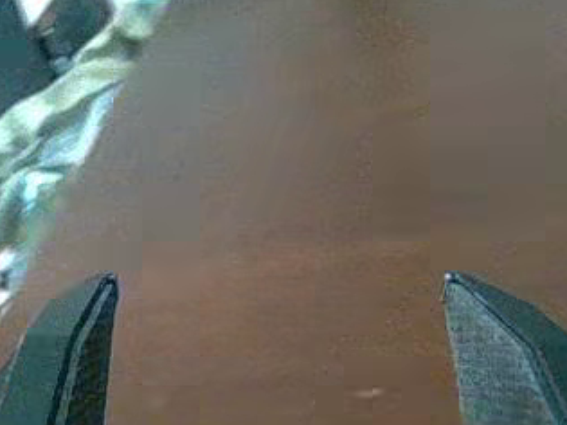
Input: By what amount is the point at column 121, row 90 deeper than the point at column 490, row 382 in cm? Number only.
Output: 31
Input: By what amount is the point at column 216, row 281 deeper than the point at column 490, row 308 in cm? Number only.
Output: 15
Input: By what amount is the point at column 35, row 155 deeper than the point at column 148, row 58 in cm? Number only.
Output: 61
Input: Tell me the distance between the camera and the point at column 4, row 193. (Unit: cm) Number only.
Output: 94
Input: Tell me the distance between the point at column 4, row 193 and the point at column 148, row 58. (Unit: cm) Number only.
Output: 60
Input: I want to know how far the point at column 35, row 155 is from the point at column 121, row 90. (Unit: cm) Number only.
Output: 69
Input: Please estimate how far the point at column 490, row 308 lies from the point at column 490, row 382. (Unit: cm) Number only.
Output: 1
